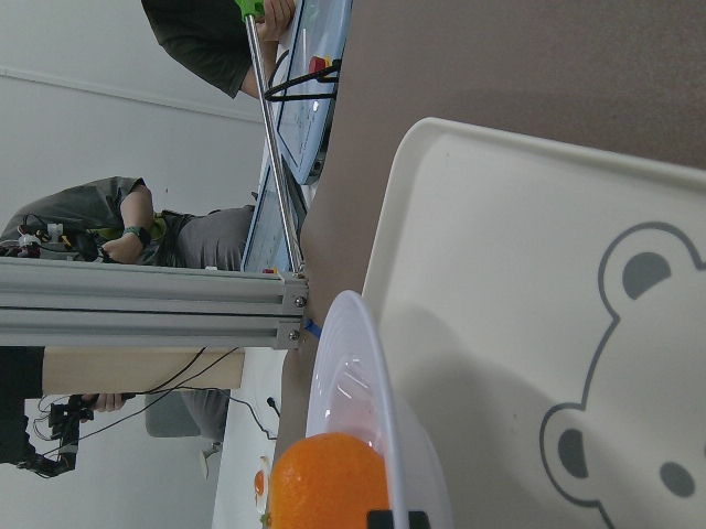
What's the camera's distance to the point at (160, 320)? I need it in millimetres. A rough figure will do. 418
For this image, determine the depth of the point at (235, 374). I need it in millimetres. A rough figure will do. 1133
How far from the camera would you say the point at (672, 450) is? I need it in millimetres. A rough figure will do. 153
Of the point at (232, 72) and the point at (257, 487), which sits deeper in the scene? point at (232, 72)
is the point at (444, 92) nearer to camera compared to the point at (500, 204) No.
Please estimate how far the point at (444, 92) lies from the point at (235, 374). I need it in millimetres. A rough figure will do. 967
